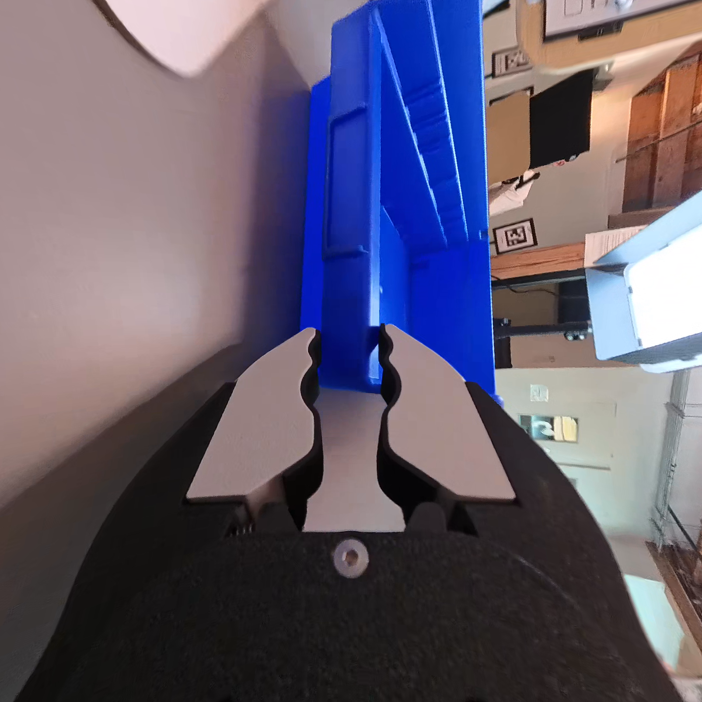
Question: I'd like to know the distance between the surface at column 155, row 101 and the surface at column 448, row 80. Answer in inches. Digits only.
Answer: 7

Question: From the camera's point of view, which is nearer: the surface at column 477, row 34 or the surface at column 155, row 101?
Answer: surface at column 155, row 101

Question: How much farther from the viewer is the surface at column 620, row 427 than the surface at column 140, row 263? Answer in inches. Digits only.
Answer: 165

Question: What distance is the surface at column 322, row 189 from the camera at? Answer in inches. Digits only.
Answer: 7

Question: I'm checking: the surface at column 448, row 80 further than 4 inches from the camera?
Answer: yes

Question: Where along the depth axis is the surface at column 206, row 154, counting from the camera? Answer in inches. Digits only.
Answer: 5

